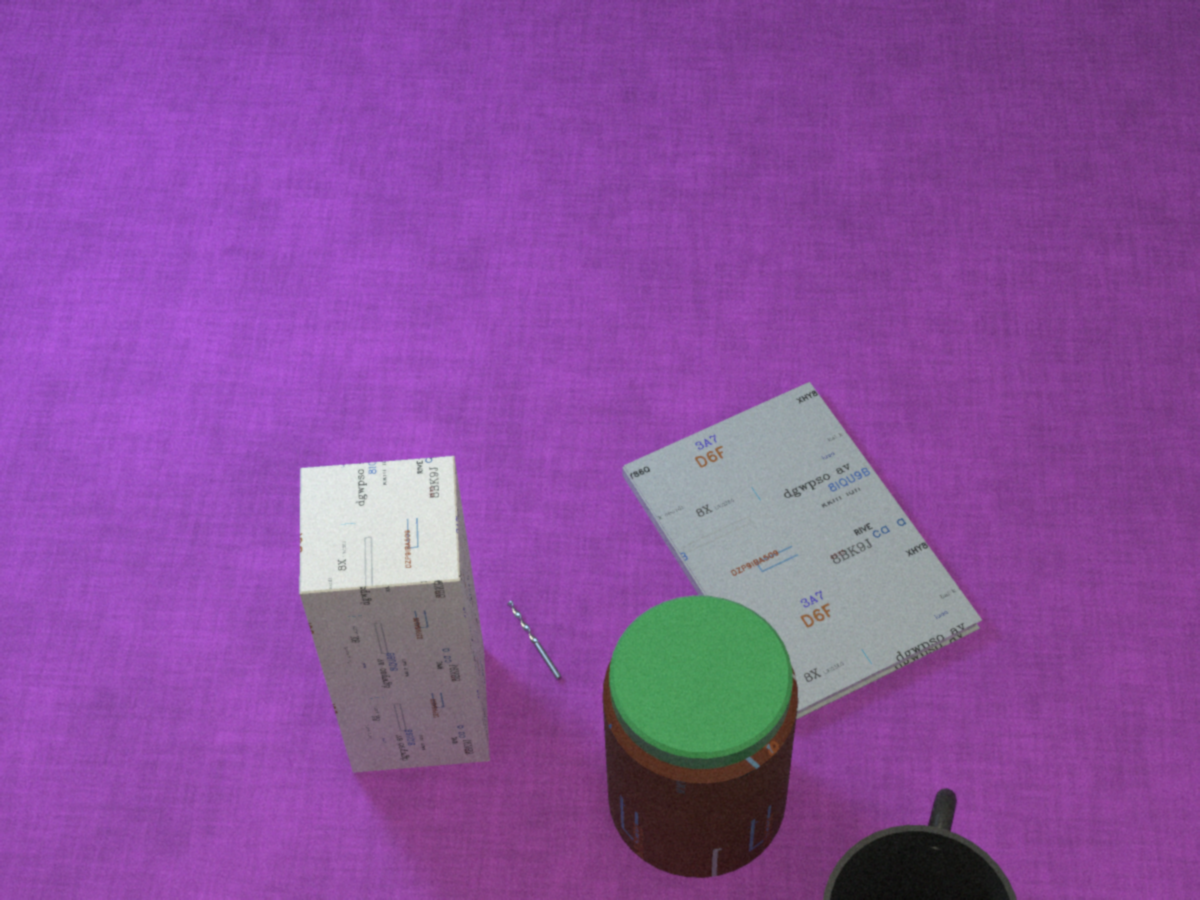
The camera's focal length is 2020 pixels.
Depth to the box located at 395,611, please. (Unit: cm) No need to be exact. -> approximately 90 centimetres
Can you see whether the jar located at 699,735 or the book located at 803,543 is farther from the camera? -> the book
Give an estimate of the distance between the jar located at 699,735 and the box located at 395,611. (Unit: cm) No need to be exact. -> approximately 15 centimetres
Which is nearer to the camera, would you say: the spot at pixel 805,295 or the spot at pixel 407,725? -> the spot at pixel 407,725
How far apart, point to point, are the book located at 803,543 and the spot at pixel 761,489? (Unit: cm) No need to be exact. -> approximately 4 centimetres
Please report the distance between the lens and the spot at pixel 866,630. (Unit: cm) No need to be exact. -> approximately 106 centimetres
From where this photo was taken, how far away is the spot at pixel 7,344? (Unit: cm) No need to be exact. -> approximately 120 centimetres
